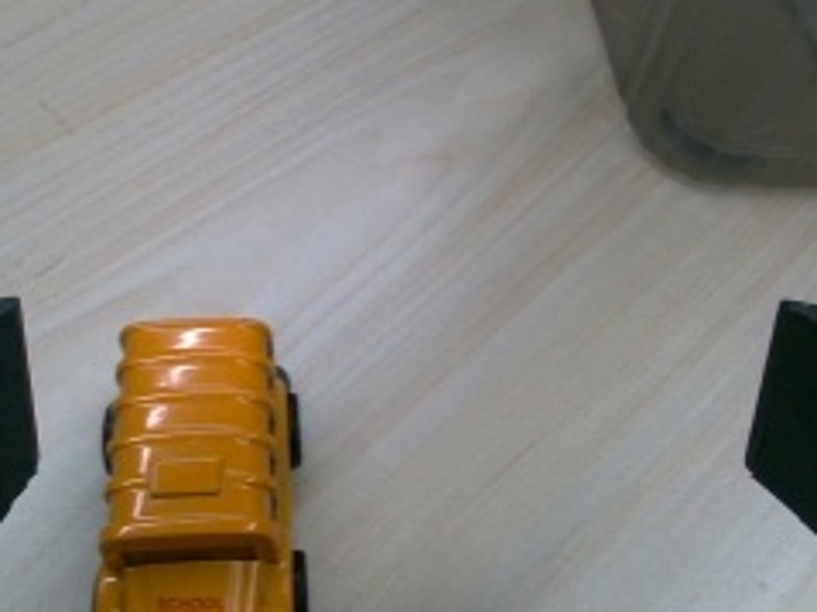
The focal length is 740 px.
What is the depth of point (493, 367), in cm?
18.3
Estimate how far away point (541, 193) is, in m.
0.213
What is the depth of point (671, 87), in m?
0.234
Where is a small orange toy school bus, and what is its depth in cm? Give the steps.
Pixel: (199, 610)
Edge pixels: (111, 500), (292, 500)
Apparent size = 292 - 111 = 181 px
Actual size: about 3.4 cm
Depth = focal length * actual size / apparent size = 740 * 3.4 / 181 = 13.9 cm
